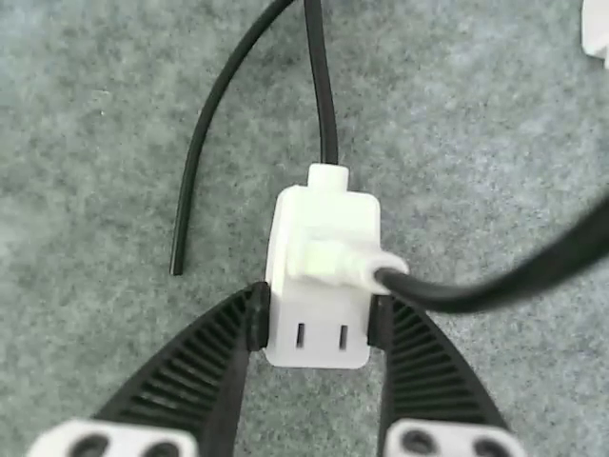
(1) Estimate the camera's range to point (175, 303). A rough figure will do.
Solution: ~5 inches
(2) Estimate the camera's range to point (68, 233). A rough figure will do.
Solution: ~5 inches
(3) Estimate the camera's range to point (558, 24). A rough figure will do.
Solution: ~6 inches
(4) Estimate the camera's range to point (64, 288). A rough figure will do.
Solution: ~5 inches
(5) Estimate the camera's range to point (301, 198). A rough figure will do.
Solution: ~4 inches
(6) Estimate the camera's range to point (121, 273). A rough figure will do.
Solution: ~5 inches
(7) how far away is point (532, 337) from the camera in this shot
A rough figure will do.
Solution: ~6 inches
